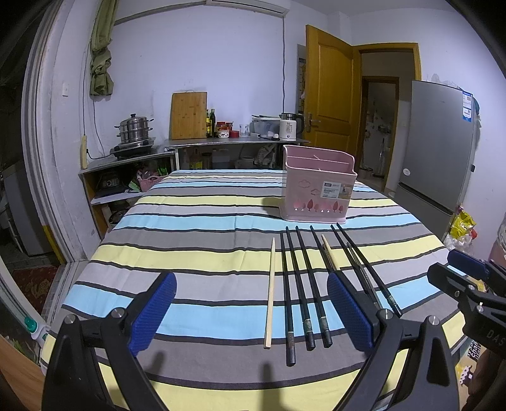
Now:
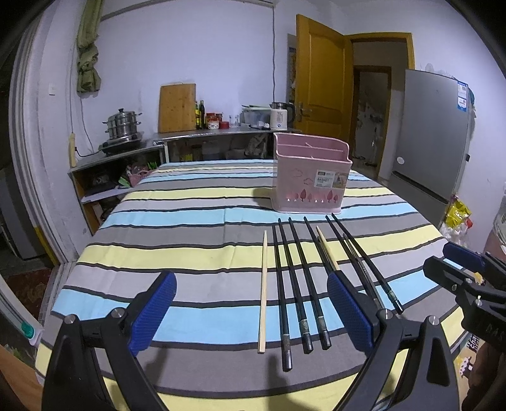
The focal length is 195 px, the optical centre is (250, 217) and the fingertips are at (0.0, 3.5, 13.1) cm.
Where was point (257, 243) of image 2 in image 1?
[266, 249]
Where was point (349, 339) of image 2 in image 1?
[349, 339]
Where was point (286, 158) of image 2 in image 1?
[295, 169]
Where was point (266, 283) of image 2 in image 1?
[273, 285]
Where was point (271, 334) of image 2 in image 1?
[277, 331]
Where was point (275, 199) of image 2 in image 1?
[284, 208]
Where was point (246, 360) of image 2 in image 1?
[253, 354]
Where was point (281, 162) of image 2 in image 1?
[290, 173]
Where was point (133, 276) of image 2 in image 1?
[146, 275]
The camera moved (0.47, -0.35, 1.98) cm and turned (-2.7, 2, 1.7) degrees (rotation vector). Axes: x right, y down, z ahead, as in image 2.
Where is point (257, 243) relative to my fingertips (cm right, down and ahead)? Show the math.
Match in image 1: (266, 249)
Lens distortion: small
Without the rotation = (266, 249) rotated by (2.7, -2, -1.7) degrees = (260, 239)
Disparity in y = 239 - 243 = -4 px, too small to triangulate
Depth ~ 29.0 cm
Right of the camera = (x - centre x) * depth / focal length = (257 - 250) * 29.0 / 195 = 1.0 cm
Down from the camera = (y - centre y) * depth / focal length = (243 - 217) * 29.0 / 195 = 3.9 cm
Offset = (right, down, depth) - fingertips = (1.0, 3.9, 29.0) - (0.0, 3.5, 13.1) = (1.0, 0.4, 15.9) cm
If I closed now, would that point be between the fingertips? no
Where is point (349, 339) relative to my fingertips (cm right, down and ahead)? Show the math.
Match in image 1: (349, 339)
Lens distortion: noticeable, but triangulation still works here
Without the rotation = (349, 339) rotated by (2.7, -2, -1.7) degrees = (341, 322)
Disparity in y = 322 - 339 = -17 px
Pixels from centre = 322 - 217 = 105 px
Depth = (focal length * move down - pixels from centre * move ahead) / disparity = (195 * (-0.35) - 105 * 1.98) / (-17) = (-68.25 - 207.9) / (-17) = -276.15 / (-17) = 16.2 cm
Right of the camera ~ 10.9 cm
Down from the camera ~ 13.4 cm
Offset = (right, down, depth) - fingertips = (10.9, 13.4, 16.2) - (0.0, 3.5, 13.1) = (10.9, 9.9, 3.1) cm
If I closed now, would that point be between the fingertips? no
